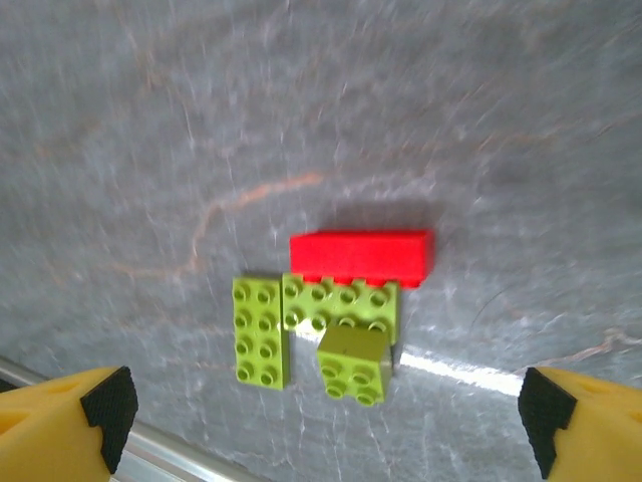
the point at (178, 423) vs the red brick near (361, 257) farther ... the point at (178, 423)
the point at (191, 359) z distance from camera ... 262 mm
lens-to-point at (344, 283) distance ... 186 mm
